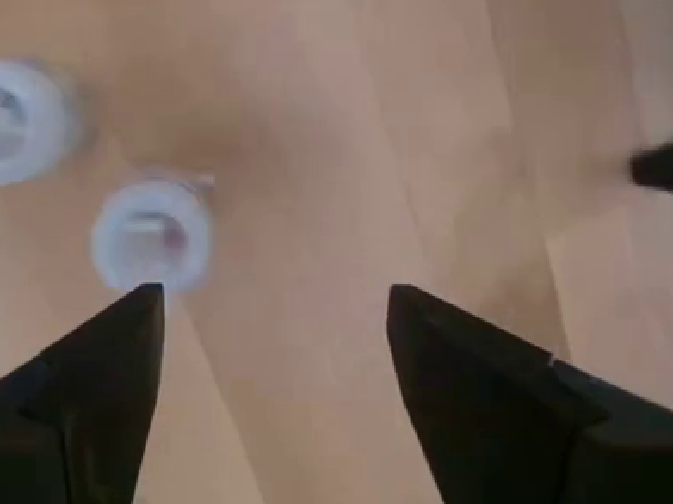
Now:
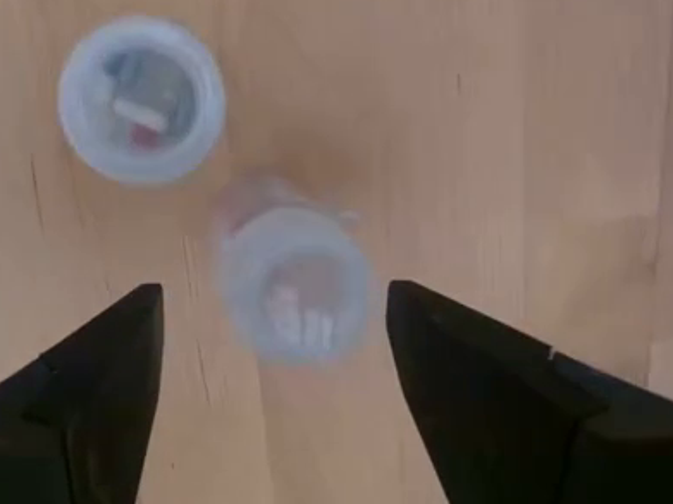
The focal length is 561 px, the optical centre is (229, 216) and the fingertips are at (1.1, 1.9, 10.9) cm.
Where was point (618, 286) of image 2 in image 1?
[499, 192]
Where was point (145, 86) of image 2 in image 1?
out of view
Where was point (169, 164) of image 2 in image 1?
[26, 161]
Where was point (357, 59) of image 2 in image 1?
[209, 50]
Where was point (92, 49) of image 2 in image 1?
out of view
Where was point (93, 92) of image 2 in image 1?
out of view
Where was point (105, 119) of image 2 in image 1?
out of view
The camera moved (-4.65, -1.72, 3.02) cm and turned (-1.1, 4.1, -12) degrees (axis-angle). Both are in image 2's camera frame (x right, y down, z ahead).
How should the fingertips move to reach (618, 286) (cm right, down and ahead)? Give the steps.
Same point in image 1: (499, 192)
Lens distortion: small
Without the rotation = (499, 192) rotated by (1.1, -4.1, 12) degrees = (452, 233)
Shift in x = 452 - 618 = -166 px
Pixels from centre = 452 - 229 = 223 px
Depth = (focal length · move right - pixels from centre · move ahead) / shift = (561 · (-4.65) - 223 · 3.02) / (-166) = (-2608.65 - 673.46) / (-166) = -3282.11 / (-166) = 19.8 cm
Right of the camera ≈ 13.9 cm
Down from the camera ≈ 2.5 cm
From the fingertips = (right, down, depth) - fingertips = (13.9, 2.5, 19.8) - (1.1, 1.9, 10.9) = (12.8, 0.6, 8.9) cm
Would closing now pinch that exact spot? no
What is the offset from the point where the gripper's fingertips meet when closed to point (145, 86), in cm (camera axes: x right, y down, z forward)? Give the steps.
Same point in image 1: out of view, so can't triangulate
Estimated depth ≈ 10.4 cm
Right of the camera = (x - centre x) · depth / focal length = (145 - 229) · 10.4 / 561 = -1.6 cm
Down from the camera = (y - centre y) · depth / focal length = (86 - 216) · 10.4 / 561 = -2.4 cm
From the fingertips = (right, down, depth) - fingertips = (-1.6, -2.4, 10.4) - (1.1, 1.9, 10.9) = (-2.7, -4.3, -0.5) cm
Would closing now pinch that exact spot? no
